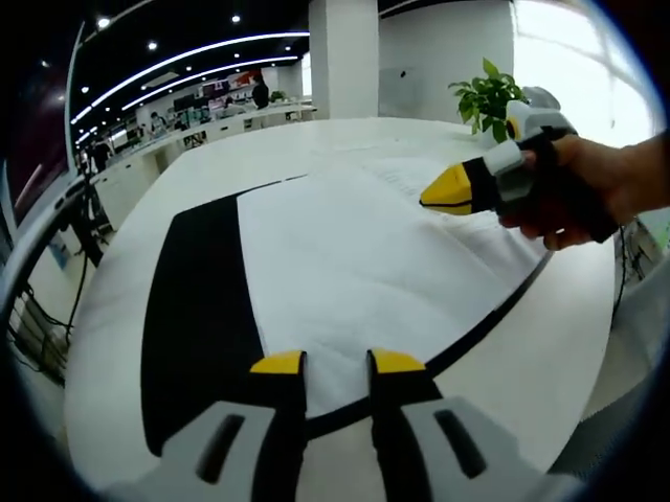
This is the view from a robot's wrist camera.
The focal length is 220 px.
<question>Is the point at x=320, y=295 nearer to the point the photo was taken from than the potted plant seen at x=488, y=96?</question>
<answer>Yes.</answer>
<question>How much more distant than the point at x=288, y=175 is the point at x=427, y=115, in inches? Just the number.</question>
<answer>82.4</answer>
<question>Find which of the point at x=298, y=306 and the point at x=373, y=113 lies farther from the camera.</question>
<answer>point at x=373, y=113</answer>
<question>Pick the farther one: the point at x=344, y=259 or the point at x=330, y=437.</question>
<answer>point at x=344, y=259</answer>
